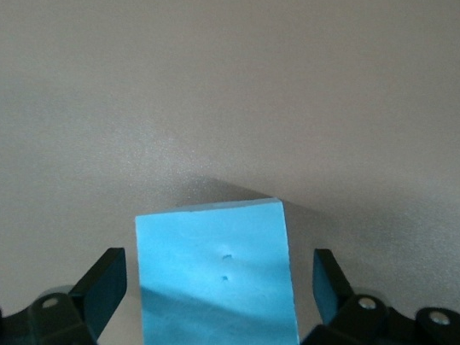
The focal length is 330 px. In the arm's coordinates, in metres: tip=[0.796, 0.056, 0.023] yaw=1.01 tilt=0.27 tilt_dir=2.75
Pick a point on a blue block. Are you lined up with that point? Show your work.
Blue block: pixel (212, 295)
Spot straight below the gripper: (219, 268)
Offset right in the image ≈ 0.000 m
Offset up in the image ≈ -0.004 m
Image right, in the arm's axes = (cos(yaw), sin(yaw)) = (cos(1.01), sin(1.01)) = (0.532, 0.847)
Image up, in the arm's axes = (-sin(yaw), cos(yaw)) = (-0.847, 0.532)
Move = offset right × image right + offset up × image up = 0.000 × (0.532, 0.847) + (-0.004) × (-0.847, 0.532) = (0.003, -0.002) m
New position = tip + move = (0.796, 0.056) + (0.003, -0.002) = (0.799, 0.054) m
Length of the move = √(0.003² + (-0.002)²) = 0.004 m
Lined up (within 0.02 m)? 0.004 < 0.02, so yes
